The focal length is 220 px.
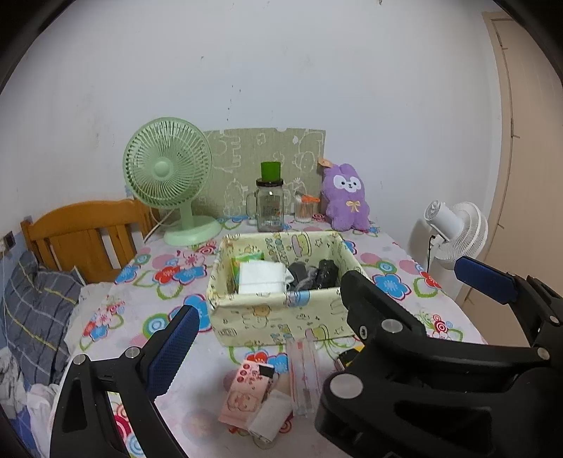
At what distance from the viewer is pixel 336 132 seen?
1.994 feet

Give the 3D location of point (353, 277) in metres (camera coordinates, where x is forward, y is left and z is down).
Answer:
(0.093, -0.031, 0.014)

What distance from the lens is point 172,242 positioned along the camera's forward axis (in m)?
0.520

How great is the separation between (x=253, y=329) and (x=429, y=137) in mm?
892

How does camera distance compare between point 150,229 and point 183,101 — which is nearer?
point 183,101

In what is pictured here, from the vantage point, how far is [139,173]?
0.379 meters

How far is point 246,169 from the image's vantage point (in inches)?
24.86

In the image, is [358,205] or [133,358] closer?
[133,358]

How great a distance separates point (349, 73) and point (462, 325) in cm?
74.0

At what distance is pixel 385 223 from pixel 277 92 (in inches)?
24.33

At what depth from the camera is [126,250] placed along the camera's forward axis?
0.650 metres

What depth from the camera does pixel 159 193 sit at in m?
0.412

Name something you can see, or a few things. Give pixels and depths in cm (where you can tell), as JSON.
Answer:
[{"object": "pink tissue pack", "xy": [246, 394], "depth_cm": 19.9}, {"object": "wooden headboard", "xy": [81, 229]}]

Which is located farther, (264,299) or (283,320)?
(283,320)

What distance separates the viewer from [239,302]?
0.716 ft

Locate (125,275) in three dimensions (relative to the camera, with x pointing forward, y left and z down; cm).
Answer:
(39.1, 35.8, 6.6)

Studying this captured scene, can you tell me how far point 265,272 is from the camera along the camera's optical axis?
0.308 metres

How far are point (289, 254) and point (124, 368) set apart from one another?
1.059ft
